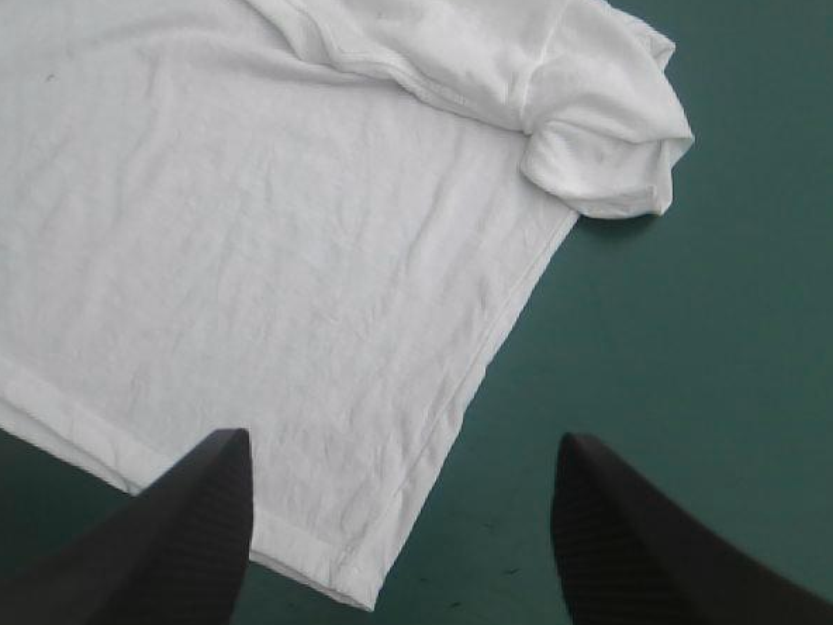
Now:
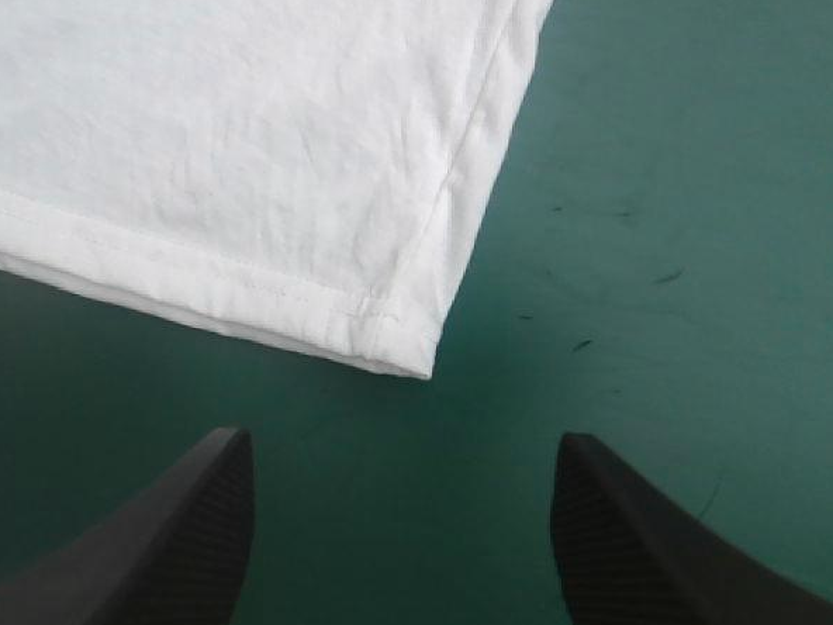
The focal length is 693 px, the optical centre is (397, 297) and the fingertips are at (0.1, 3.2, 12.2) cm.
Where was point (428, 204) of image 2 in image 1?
[389, 499]
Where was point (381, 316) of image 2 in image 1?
[350, 565]
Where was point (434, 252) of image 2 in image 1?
[388, 530]
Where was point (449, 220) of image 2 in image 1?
[400, 511]
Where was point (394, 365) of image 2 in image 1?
[353, 599]
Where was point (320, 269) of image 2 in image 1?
[318, 528]
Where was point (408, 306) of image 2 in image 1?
[367, 562]
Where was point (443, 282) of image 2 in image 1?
[390, 550]
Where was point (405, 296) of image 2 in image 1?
[367, 555]
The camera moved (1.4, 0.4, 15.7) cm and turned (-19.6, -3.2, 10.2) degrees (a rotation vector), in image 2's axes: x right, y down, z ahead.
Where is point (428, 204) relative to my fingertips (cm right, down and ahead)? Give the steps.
Same point in image 1: (389, 499)
Lens distortion: small
With the camera's turn undone = (389, 499) rotated by (19.6, 3.2, -10.2) degrees = (441, 253)
Shift in y = 253 − 204 = 49 px
Pixels from centre = 253 − 297 = -44 px
Depth = (focal length × move down − pixels from centre × move ahead) / shift = (693 × 0.4 − (-44) × 15.7) / 49 = (277.2 − (-690.8)) / 49 = 968 / 49 = 19.8 cm
Right of the camera = (x − centre x) × depth / focal length = (428 − 397) × 19.8 / 693 = 0.9 cm
Down from the camera = (y − centre y) × depth / focal length = (204 − 297) × 19.8 / 693 = -2.7 cm
From the fingertips = (right, down, depth) − fingertips = (0.9, -2.7, 19.8) − (0.1, 3.2, 12.2) = (0.8, -5.9, 7.6) cm
Would closing now pinch that exact spot? no
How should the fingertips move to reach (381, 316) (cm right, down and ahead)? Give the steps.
Same point in image 1: (350, 565)
Lens distortion: small
With the camera's turn undone = (350, 565) rotated by (19.6, 3.2, -10.2) degrees = (415, 317)
Shift in x = 415 − 381 = 34 px
Pixels from centre = 415 − 397 = 18 px
Depth = (focal length × move right − pixels from centre × move ahead) / shift = (693 × 1.4 − 18 × 15.7) / 34 = (970.2 − 282.6) / 34 = 687.6 / 34 = 20.2 cm
Right of the camera = (x − centre x) × depth / focal length = (381 − 397) × 20.2 / 693 = -0.5 cm
Down from the camera = (y − centre y) × depth / focal length = (316 − 297) × 20.2 / 693 = 0.6 cm
From the fingertips = (right, down, depth) − fingertips = (-0.5, 0.6, 20.2) − (0.1, 3.2, 12.2) = (-0.6, -2.6, 8.0) cm
Would closing now pinch that exact spot? no
